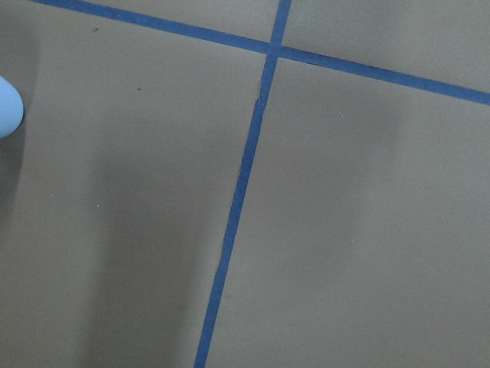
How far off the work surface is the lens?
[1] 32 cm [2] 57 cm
[1]
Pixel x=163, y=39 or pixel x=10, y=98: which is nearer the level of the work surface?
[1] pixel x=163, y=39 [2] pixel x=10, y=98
[1]
